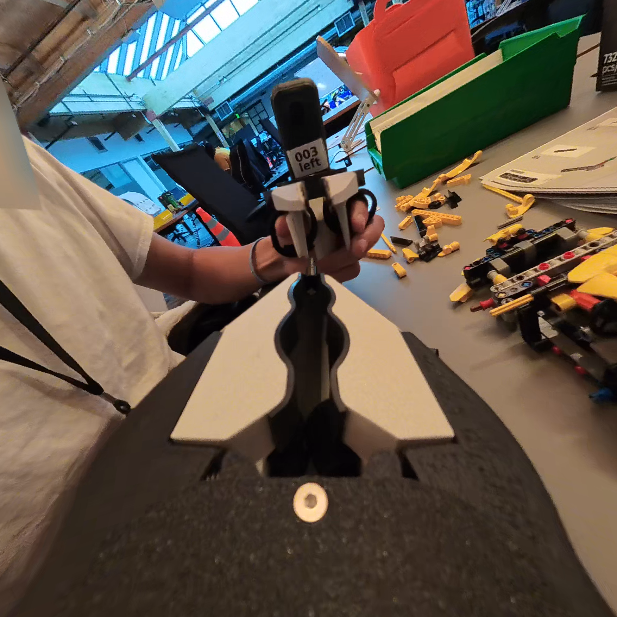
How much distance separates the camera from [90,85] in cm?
503.7

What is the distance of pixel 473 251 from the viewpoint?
0.280 metres

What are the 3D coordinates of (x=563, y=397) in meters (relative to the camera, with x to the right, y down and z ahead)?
(0.140, 0.049, 0.152)

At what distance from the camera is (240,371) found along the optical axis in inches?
3.19

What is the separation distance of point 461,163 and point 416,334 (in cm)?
36.9

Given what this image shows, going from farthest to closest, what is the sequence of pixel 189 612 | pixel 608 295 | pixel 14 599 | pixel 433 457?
pixel 14 599 → pixel 608 295 → pixel 433 457 → pixel 189 612

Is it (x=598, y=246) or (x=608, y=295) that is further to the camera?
(x=598, y=246)

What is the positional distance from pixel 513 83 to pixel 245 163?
3.371 metres

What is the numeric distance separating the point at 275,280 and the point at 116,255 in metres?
0.210

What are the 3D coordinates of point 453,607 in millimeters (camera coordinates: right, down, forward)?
(20, 41, 39)

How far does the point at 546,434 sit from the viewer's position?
0.145 m

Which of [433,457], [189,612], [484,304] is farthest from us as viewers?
[484,304]

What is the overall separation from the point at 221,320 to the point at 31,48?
571.0 cm

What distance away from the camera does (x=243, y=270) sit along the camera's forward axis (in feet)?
1.366

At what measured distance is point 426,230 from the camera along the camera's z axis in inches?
13.48

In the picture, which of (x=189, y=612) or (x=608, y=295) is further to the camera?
(x=608, y=295)

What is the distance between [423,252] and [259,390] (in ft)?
0.942

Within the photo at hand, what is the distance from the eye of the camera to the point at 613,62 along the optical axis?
364mm

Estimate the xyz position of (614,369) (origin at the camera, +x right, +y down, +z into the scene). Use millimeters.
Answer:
(143, 28, 129)

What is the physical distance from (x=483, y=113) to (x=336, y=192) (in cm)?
41.5

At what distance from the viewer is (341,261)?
0.887ft

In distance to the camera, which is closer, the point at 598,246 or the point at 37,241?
the point at 598,246

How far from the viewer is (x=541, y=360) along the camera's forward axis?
17.2 cm
